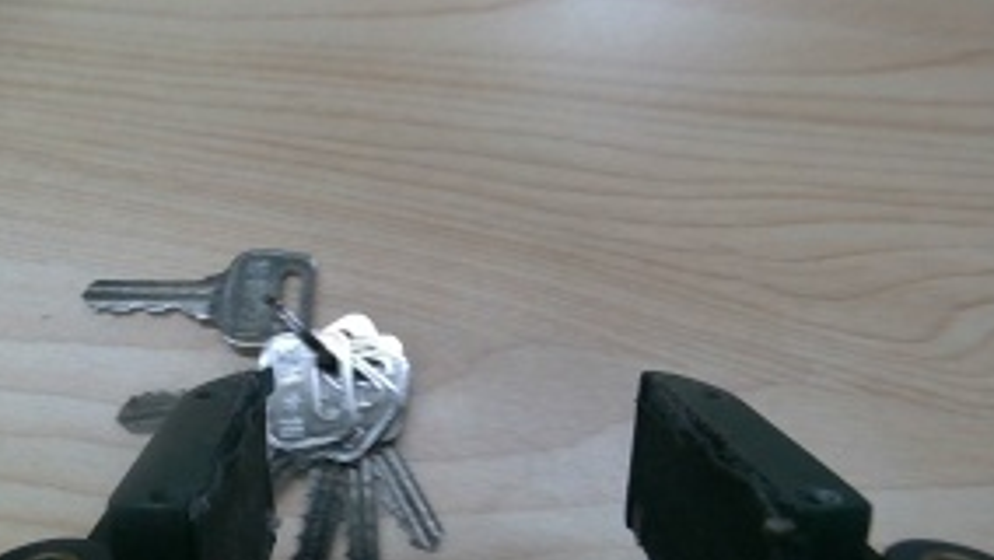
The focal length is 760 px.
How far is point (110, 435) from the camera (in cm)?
16.0
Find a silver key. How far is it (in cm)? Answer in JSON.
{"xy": [225, 299], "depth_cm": 16.6}
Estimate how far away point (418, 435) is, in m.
0.158
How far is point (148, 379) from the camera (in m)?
0.163
